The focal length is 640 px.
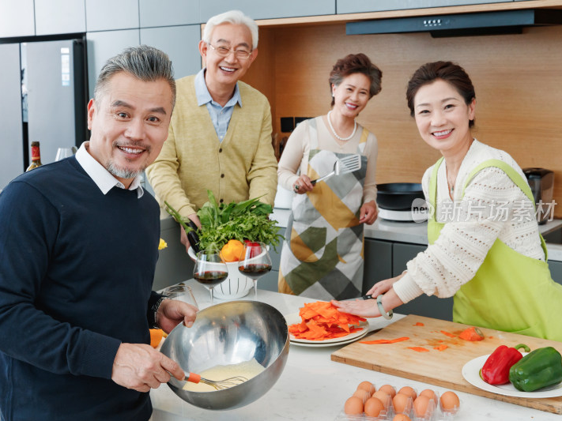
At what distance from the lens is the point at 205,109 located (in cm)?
235

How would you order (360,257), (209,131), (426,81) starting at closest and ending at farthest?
(426,81)
(209,131)
(360,257)

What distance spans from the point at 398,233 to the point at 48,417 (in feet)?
6.63

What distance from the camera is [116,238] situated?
1.13 m

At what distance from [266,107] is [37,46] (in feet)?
6.96

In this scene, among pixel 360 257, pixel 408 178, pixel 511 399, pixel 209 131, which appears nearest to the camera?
pixel 511 399

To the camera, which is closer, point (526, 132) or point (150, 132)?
point (150, 132)

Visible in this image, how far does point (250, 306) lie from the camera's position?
4.50 ft

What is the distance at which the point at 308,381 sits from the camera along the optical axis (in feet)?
4.54

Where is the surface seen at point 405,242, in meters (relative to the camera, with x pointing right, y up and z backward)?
(0.55, -0.14, -2.87)

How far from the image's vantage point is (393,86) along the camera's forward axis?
341 centimetres

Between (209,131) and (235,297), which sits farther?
(209,131)

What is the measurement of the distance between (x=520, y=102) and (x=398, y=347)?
194 centimetres

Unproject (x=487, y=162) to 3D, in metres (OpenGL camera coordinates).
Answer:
(0.54, 0.13, -1.68)

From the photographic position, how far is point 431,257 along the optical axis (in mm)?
1652

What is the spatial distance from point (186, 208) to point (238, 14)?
709mm

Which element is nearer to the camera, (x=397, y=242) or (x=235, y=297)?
(x=235, y=297)

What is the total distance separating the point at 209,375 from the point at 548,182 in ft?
6.97

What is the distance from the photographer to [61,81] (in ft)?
12.6

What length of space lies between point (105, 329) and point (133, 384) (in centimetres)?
15

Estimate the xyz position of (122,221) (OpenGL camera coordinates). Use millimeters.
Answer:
(-287, -20, -1153)

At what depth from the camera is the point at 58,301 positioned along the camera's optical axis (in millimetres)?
1076
